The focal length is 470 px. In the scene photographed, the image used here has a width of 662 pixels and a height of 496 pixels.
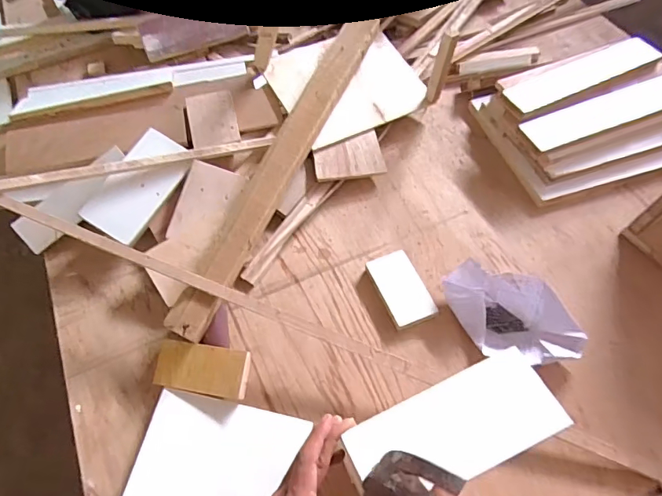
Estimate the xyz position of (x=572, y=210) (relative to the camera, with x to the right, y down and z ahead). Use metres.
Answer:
(0.393, -0.061, 0.811)

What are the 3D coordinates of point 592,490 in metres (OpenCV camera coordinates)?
(0.313, 0.293, 0.598)

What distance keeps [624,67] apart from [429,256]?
0.46 meters

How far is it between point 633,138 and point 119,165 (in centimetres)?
82.6

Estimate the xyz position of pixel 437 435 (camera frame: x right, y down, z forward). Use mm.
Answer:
(102, 184, 471)

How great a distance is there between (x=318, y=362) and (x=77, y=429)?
343mm

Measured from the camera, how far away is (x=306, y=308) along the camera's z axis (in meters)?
0.71

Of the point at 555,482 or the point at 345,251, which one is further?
the point at 345,251

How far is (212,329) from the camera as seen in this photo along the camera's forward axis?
2.211 feet

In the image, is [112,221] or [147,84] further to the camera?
[147,84]

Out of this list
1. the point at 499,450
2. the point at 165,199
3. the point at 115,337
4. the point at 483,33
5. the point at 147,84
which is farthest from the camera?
the point at 483,33

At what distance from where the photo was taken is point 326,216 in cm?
79.8

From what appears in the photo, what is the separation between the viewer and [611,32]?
1020 mm

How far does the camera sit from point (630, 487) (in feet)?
1.96

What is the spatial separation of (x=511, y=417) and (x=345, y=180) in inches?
18.98

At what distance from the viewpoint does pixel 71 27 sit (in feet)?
3.45

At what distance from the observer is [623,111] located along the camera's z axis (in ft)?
2.59

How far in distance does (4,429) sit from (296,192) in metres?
1.28

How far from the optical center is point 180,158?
756 mm

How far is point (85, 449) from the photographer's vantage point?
596 millimetres

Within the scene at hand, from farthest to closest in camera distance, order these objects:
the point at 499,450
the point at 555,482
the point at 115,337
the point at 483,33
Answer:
the point at 483,33
the point at 115,337
the point at 555,482
the point at 499,450

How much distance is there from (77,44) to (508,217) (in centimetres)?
101.3
